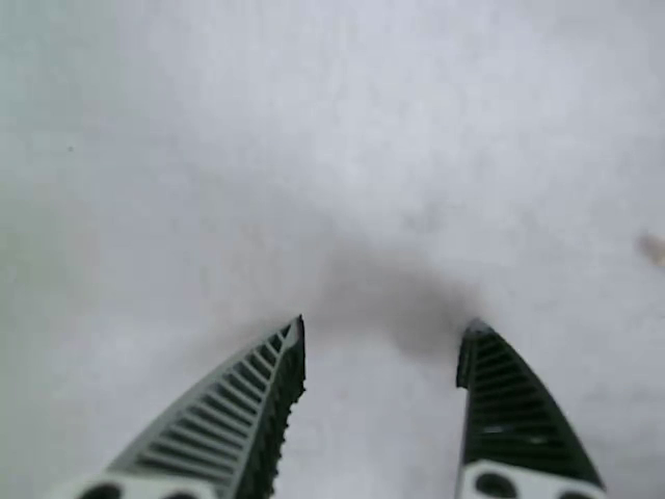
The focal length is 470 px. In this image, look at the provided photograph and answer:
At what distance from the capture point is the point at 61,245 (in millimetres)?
125

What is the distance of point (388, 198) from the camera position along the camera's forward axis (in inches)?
4.72

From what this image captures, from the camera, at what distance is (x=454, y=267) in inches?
4.86

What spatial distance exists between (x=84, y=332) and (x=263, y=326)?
5.0 cm

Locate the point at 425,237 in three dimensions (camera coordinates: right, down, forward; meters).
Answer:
(0.027, -0.002, 0.122)

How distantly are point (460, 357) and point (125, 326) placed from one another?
0.091m

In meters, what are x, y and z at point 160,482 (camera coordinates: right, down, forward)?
(-0.025, 0.037, 0.074)

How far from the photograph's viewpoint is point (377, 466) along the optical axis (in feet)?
0.457

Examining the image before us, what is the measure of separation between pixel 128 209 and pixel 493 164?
0.093 meters

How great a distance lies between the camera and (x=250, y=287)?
0.126 m

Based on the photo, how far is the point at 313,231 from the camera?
0.401 ft

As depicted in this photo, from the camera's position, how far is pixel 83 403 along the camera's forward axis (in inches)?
5.40

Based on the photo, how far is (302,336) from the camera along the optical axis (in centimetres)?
12.1

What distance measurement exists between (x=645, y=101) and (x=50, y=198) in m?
0.149

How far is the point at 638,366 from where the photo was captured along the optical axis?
0.417 feet

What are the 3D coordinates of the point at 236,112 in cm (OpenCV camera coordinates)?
(-2.1, -3.2, 11.6)

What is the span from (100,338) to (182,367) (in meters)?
0.024

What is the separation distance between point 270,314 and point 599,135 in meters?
0.094
